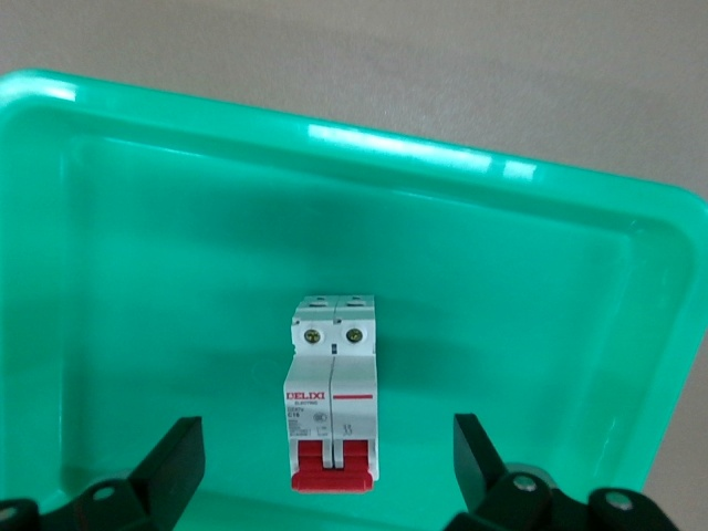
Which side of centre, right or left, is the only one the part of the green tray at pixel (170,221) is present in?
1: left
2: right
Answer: 1: left
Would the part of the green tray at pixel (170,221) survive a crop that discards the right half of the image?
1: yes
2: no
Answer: 1: yes
